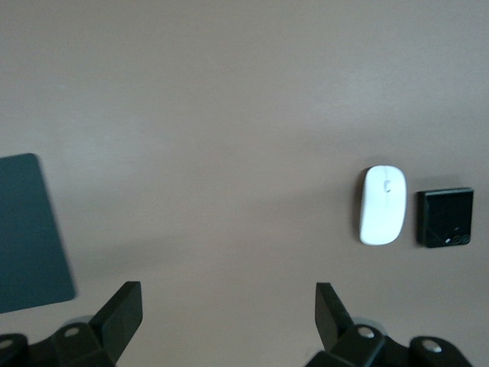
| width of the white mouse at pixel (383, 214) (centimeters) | 6.0 |
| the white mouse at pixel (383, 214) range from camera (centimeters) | 40.0 |
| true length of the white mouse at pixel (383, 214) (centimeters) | 11.0 |
